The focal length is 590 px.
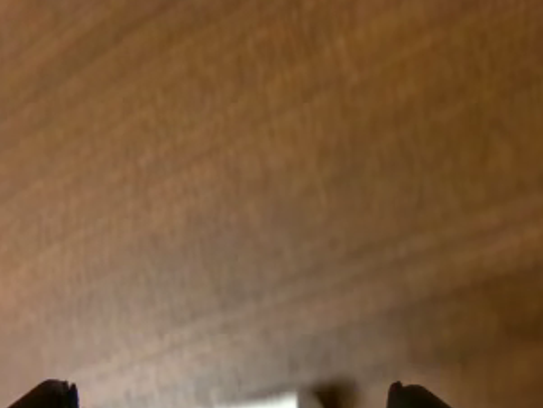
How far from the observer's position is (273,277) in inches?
5.87

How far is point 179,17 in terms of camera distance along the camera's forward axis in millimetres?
182

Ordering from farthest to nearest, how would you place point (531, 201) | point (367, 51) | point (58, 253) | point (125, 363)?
point (58, 253), point (125, 363), point (367, 51), point (531, 201)

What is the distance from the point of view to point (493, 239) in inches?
4.88

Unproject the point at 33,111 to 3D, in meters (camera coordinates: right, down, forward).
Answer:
(-0.090, -0.035, 0.215)

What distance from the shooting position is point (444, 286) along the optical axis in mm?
127

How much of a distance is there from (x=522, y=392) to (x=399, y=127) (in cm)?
6.2

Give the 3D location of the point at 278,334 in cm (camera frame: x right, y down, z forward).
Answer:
(0.2, 3.2, 14.6)

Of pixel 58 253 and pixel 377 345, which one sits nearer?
pixel 377 345

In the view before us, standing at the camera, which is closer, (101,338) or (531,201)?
(531,201)

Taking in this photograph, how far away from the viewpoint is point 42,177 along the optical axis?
20.5 centimetres

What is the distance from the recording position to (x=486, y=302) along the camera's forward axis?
12.3 centimetres

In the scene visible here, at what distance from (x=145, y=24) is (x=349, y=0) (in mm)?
73

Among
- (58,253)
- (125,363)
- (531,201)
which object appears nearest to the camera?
(531,201)

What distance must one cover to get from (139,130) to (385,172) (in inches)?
3.26

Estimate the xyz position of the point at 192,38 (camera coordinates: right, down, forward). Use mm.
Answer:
(-25, -51, 178)

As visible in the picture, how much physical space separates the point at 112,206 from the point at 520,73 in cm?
12.1

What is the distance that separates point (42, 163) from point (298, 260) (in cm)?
11.1

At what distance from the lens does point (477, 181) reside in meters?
0.128

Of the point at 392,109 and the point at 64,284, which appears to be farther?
the point at 64,284

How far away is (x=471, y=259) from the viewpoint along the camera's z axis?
0.125 m

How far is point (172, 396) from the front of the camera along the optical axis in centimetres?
15.9
